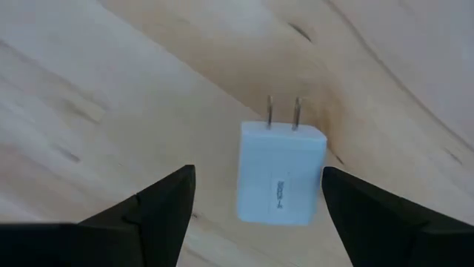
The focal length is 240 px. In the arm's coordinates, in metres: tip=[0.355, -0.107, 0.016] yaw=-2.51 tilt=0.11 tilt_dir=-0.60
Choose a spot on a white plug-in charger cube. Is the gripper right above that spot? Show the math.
White plug-in charger cube: pixel (281, 182)
Where the gripper would land: (260, 174)
Offset right in the image ≈ 0.010 m
Offset up in the image ≈ -0.003 m
Image right, in the arm's axes = (cos(yaw), sin(yaw)) = (cos(-2.51), sin(-2.51)) = (-0.807, -0.590)
Image up, in the arm's axes = (-sin(yaw), cos(yaw)) = (0.590, -0.807)
Move = offset right × image right + offset up × image up = 0.010 × (-0.807, -0.590) + (-0.003) × (0.590, -0.807) = (-0.010, -0.003) m
New position = tip + move = (0.355, -0.107) + (-0.010, -0.003) = (0.345, -0.110) m
Distance to move = √((-0.010)² + (-0.003)²) = 0.010 m
Lined up (within 0.02 m)? 0.010 < 0.02, so yes
